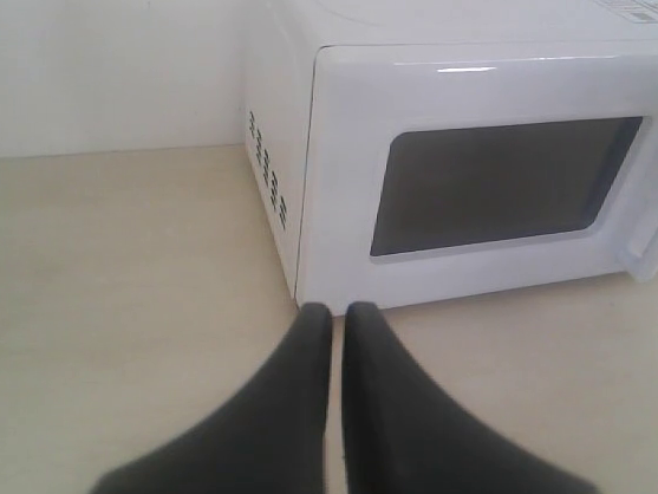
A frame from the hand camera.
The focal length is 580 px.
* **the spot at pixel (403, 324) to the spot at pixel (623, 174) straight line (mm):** 236
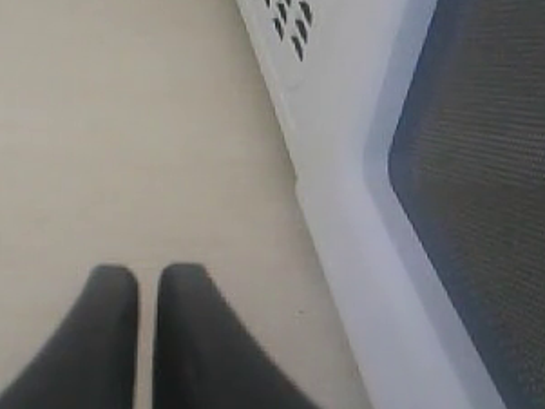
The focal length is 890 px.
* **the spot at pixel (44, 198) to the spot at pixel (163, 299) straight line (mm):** 327
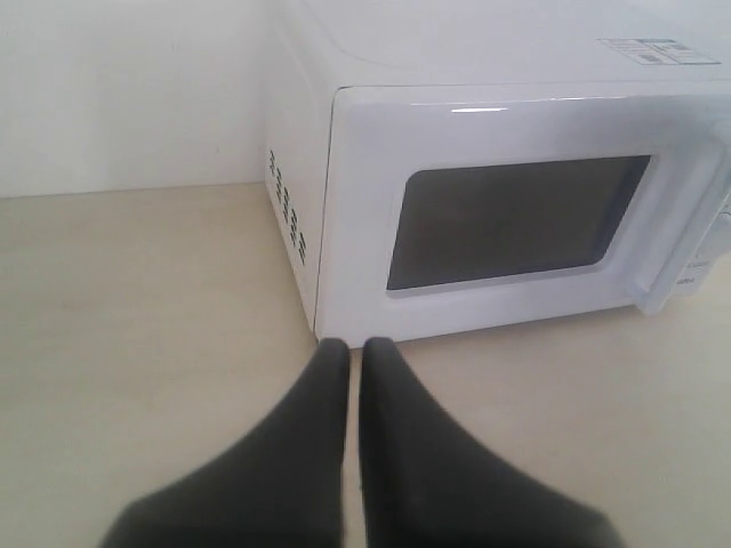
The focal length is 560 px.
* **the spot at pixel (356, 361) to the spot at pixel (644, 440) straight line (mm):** 473
